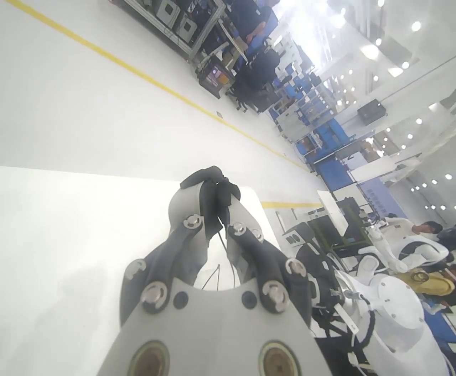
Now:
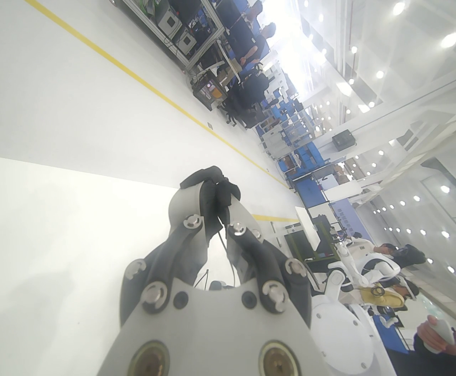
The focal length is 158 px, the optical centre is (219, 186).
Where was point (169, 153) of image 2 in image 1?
[180, 148]
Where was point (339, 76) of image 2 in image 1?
[362, 38]
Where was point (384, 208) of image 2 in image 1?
[424, 185]
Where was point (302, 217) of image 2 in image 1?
[326, 201]
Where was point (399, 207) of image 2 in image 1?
[443, 181]
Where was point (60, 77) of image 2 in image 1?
[68, 84]
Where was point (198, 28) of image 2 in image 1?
[198, 11]
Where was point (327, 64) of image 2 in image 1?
[347, 27]
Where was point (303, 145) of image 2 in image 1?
[323, 123]
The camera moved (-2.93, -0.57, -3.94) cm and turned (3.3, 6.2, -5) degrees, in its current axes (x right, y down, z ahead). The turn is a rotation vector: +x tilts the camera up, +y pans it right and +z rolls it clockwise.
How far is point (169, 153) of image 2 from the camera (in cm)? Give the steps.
Match in image 1: (180, 148)
Lens distortion: small
Corrected for the turn = (180, 148) rotated by (-3.3, -6.2, 5) degrees = (165, 152)
Disparity in x = 165 − 169 = -4 px, too small to triangulate
Estimated depth ≈ 162.1 cm
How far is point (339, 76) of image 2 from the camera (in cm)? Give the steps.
Match in image 1: (362, 38)
Lens distortion: small
Corrected for the turn = (362, 38) rotated by (-3.3, -6.2, 5) degrees = (338, 76)
Disparity in x = 338 − 339 = -1 px, too small to triangulate
Estimated depth ≈ 589.7 cm
